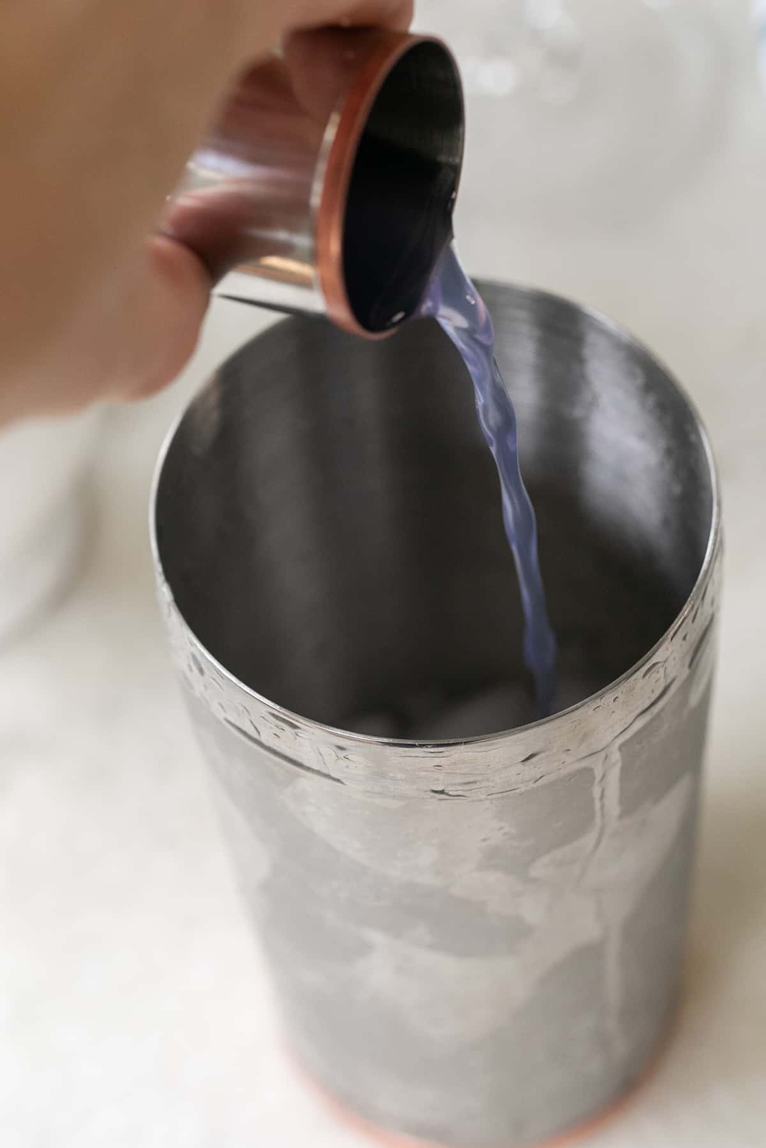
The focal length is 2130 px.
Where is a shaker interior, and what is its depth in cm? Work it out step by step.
Location: (413, 510)
Endpoints: (161, 542), (708, 478)
Span in pixels = sqrt((708 - 161)^2 + (542 - 478)^2) = 551 px
Actual span ≈ 9.0 cm
Distance from the camera = focal length * actual span / span in pixels = 2130 * 9.0 / 551 = 34.8 cm
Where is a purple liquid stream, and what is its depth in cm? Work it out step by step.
Location: (503, 450)
Endpoints: (451, 243), (551, 708)
Span in pixels = sqrt((551 - 451)^2 + (708 - 243)^2) = 476 px
Actual span ≈ 7.0 cm
Distance from the camera = focal length * actual span / span in pixels = 2130 * 7.0 / 476 = 31.3 cm
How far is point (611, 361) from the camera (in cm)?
31.6
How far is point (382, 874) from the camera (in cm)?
28.5
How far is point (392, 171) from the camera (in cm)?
28.8
